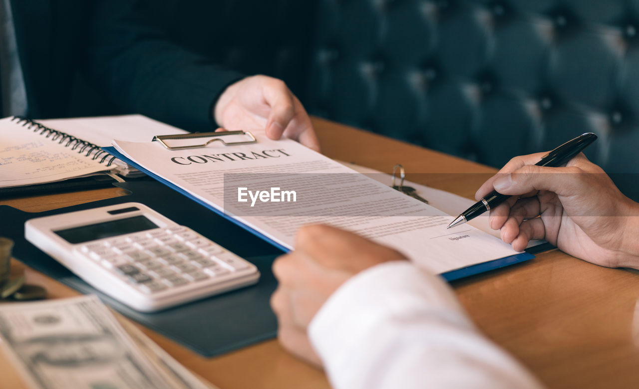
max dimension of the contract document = 292 millimetres.
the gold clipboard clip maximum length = 78 millimetres.
